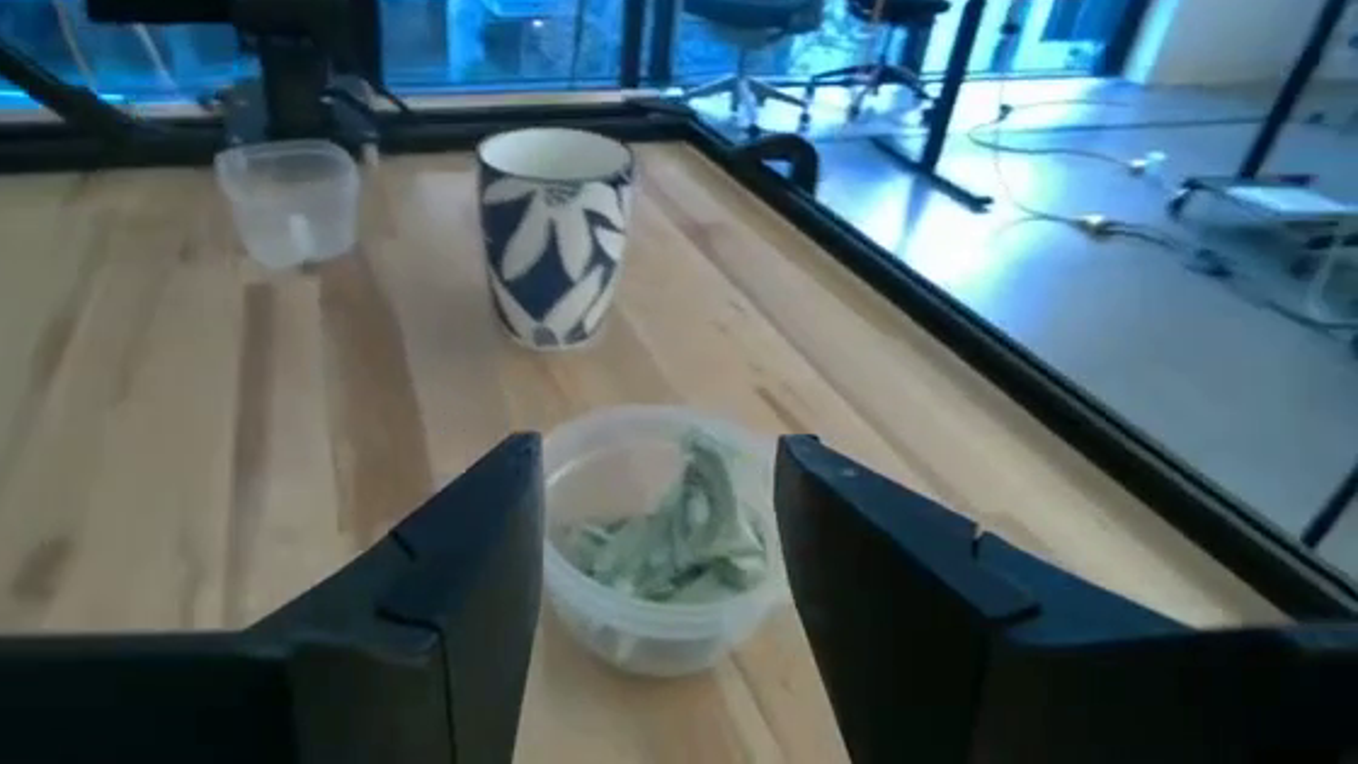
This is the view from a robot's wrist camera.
Operator: In the real world, how wide is the cup at (558, 190)? Measure in centimeters.
Robot: 7.4 centimeters
Operator: What is the longest dimension of the cup at (558, 190)? Measure in centimeters.
Robot: 12.7 centimeters
Operator: Quick one: depth of the cup at (558, 190)? Measure in centimeters.
Robot: 39.2 centimeters
